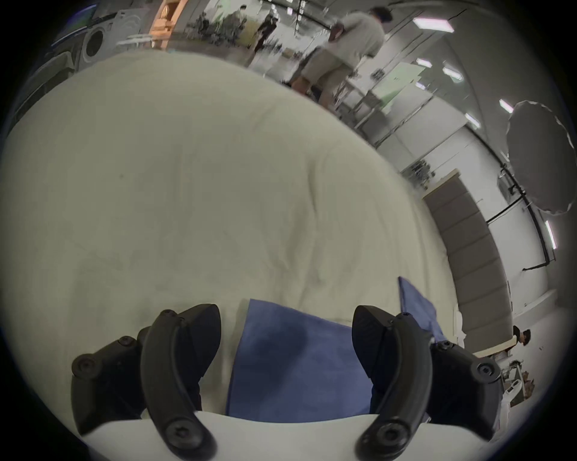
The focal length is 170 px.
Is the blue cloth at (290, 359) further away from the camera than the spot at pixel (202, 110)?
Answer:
No
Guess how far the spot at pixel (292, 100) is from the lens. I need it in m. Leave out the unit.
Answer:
0.43
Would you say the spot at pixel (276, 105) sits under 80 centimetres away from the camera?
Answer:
Yes
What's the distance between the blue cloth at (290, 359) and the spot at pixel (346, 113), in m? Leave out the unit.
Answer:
4.75
